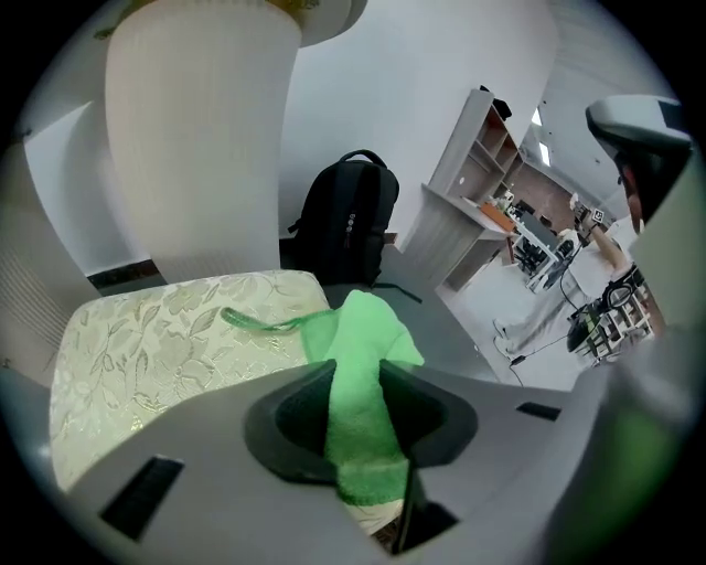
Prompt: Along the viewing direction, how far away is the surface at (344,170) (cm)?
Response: 41.2 cm.

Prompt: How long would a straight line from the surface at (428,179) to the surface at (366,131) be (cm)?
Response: 47.1 cm.

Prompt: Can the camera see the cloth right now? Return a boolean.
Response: True

